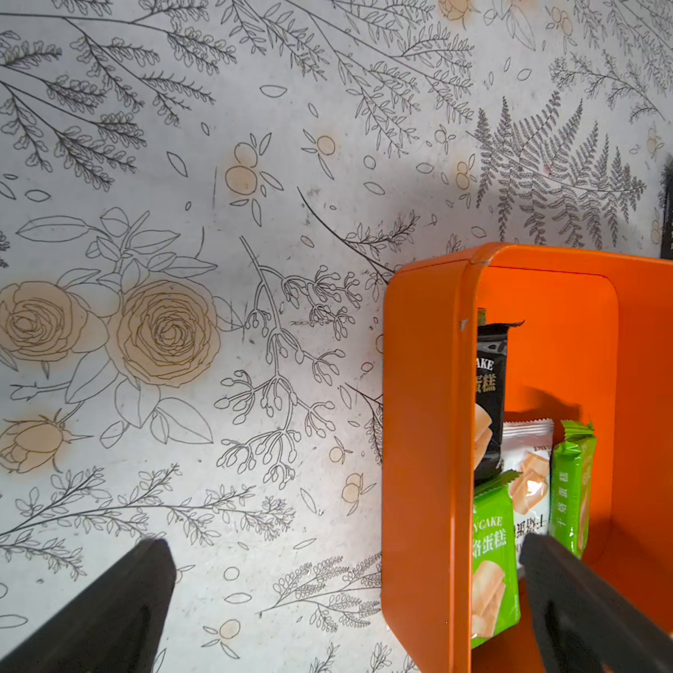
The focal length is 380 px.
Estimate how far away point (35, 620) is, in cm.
13.5
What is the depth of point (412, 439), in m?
0.166
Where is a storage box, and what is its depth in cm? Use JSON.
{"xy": [618, 342], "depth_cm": 26.0}
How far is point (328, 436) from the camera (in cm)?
18.0
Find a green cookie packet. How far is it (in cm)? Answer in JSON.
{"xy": [495, 587], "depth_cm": 18.4}
